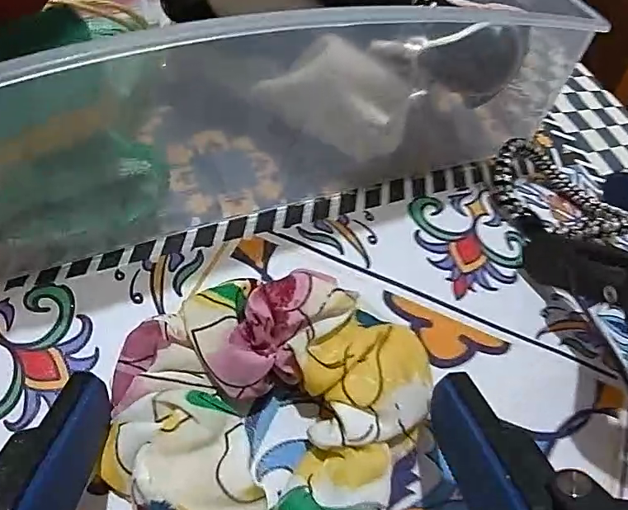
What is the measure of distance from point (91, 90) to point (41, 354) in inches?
2.93

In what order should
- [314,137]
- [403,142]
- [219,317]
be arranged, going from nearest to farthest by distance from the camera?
[219,317]
[314,137]
[403,142]

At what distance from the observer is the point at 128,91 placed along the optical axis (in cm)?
9.9

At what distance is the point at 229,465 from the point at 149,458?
0.017m

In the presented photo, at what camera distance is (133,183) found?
4.95 inches

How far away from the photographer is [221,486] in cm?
9.5

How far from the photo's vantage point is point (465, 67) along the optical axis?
146 millimetres

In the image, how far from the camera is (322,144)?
0.149 meters

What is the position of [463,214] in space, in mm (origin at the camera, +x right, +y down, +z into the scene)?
(56, -15, 183)

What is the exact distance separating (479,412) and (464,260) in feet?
0.271

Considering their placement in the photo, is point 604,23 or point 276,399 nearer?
point 276,399

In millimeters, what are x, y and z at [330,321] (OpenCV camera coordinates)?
(4, 16, 124)

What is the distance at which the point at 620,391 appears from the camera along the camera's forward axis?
0.148 m

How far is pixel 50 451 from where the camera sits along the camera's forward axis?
0.076 meters

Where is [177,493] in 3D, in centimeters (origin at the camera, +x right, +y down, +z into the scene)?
(-2.7, 4.9, 9.3)

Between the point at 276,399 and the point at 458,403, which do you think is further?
the point at 276,399

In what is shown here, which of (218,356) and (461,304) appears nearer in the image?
(218,356)

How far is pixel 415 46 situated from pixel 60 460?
130 mm

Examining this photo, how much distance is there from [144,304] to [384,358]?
7.0 centimetres

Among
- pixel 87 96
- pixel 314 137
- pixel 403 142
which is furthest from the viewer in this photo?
pixel 403 142

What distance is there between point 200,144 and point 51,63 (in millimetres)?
48

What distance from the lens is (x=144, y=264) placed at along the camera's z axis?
0.486ft

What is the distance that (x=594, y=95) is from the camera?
27.1 cm
